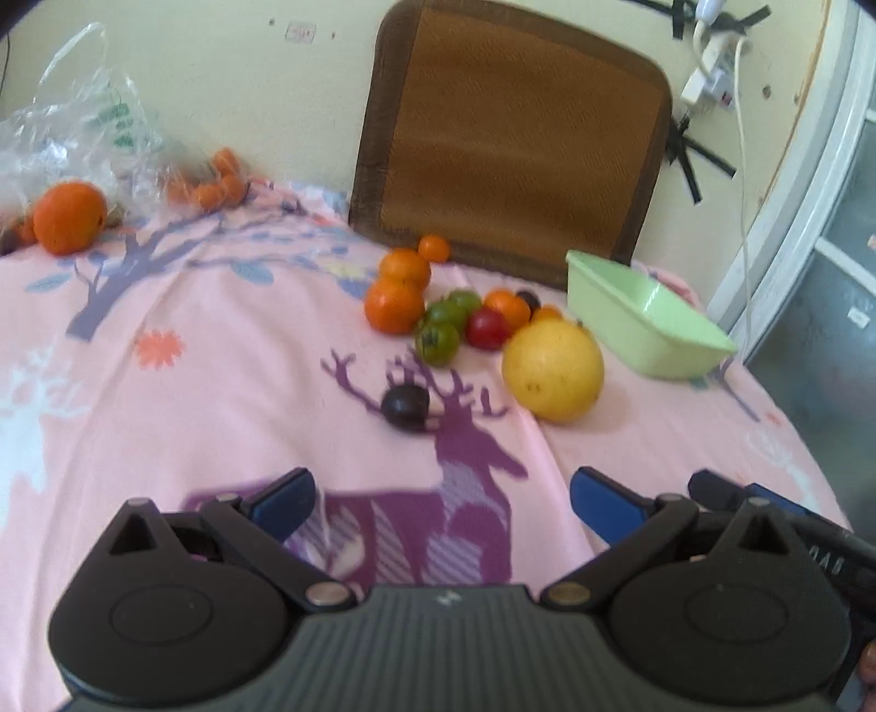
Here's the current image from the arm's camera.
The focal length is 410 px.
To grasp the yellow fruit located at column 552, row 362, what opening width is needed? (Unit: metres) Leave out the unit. 0.061
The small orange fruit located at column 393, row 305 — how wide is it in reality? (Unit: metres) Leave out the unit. 0.039
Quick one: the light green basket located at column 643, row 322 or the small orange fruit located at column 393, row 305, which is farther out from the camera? light green basket
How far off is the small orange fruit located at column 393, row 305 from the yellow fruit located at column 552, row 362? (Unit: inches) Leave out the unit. 4.0
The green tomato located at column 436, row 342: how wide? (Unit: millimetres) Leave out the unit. 28
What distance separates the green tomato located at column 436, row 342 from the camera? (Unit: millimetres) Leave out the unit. 237
